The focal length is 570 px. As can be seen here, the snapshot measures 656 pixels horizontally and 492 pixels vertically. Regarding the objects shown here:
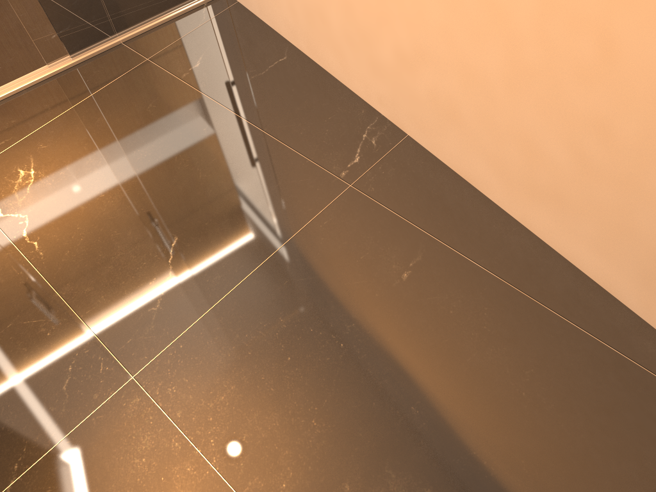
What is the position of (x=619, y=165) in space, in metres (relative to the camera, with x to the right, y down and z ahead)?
(0.74, -0.20, 1.43)

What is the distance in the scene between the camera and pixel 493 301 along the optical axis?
1.76 m

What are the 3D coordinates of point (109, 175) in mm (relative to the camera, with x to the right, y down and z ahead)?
(-885, -284, 2298)

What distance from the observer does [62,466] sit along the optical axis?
1.61 m

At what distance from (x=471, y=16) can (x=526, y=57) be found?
209 mm

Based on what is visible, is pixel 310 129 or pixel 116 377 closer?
pixel 116 377

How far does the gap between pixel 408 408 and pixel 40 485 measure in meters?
1.05

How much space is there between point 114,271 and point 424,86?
1262 millimetres

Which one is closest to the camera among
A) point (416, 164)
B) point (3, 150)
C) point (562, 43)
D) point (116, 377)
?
point (562, 43)

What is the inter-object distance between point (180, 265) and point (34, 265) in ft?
1.82

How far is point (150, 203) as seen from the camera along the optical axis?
2181 millimetres

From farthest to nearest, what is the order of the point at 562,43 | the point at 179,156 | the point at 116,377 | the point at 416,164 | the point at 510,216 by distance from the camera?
the point at 179,156, the point at 416,164, the point at 510,216, the point at 116,377, the point at 562,43

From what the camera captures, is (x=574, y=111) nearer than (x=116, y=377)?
Yes

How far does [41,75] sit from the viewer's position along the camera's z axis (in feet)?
9.05

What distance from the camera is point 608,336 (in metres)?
1.65

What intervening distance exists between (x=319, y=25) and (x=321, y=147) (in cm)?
54

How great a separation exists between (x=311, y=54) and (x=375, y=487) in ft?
6.13

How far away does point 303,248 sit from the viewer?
197cm

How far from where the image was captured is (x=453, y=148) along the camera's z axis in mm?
2020

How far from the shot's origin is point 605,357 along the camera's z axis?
162 centimetres

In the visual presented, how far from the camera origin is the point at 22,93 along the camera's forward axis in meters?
2.70

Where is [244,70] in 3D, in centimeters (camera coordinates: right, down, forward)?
(-38, -81, 261)
